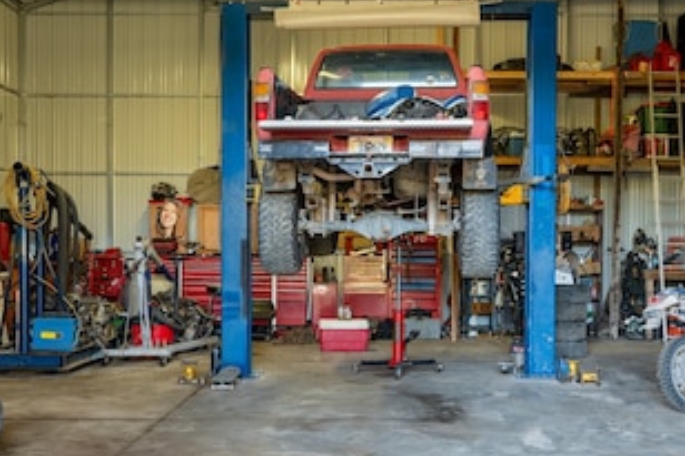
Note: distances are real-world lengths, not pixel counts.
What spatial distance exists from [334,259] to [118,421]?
27.9 ft

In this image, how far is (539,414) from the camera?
6926mm

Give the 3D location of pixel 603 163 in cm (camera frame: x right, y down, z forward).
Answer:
(417, -102, 1391)

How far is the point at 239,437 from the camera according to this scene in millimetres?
6246

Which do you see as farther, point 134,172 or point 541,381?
point 134,172

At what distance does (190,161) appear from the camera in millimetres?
15575

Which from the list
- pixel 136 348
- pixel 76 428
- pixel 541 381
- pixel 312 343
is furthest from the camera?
pixel 312 343

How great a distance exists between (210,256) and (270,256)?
20.1 ft

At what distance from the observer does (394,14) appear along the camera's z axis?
816cm

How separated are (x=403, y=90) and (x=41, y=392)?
4525mm

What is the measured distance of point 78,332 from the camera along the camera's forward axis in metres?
10.4

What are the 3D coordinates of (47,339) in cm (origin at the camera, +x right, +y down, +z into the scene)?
(-323, 123, 974)

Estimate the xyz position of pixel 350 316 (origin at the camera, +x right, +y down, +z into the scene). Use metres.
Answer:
(0.11, 1.24, 12.14)

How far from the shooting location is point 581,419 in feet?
22.1

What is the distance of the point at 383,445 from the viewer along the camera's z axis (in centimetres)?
588

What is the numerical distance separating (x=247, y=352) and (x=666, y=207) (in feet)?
29.0

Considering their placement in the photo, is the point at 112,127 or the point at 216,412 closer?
the point at 216,412

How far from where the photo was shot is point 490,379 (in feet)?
28.8

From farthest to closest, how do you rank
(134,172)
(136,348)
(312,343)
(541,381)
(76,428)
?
1. (134,172)
2. (312,343)
3. (136,348)
4. (541,381)
5. (76,428)

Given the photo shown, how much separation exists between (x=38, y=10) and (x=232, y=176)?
28.7ft

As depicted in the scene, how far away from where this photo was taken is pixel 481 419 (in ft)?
22.2

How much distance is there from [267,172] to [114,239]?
8703 mm

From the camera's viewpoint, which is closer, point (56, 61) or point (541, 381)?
point (541, 381)
